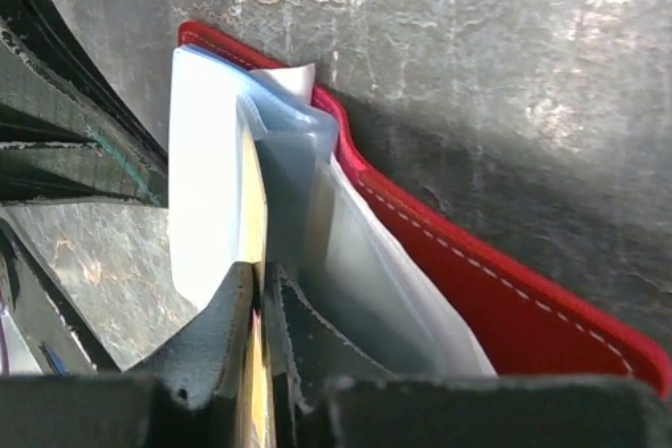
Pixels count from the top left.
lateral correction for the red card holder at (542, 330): right
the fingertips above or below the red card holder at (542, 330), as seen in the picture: above
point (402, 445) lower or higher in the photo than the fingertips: lower
